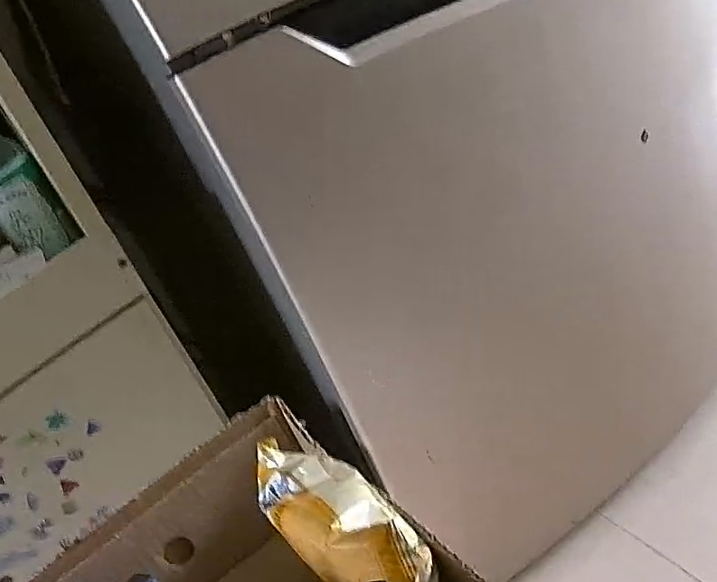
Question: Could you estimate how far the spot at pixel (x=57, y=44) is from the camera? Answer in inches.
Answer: 21.1 inches

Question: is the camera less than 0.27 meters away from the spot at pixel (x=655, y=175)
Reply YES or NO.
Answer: NO

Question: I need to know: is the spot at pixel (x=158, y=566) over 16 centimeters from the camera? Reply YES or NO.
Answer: YES

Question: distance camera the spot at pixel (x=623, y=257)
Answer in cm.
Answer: 56.6 centimeters

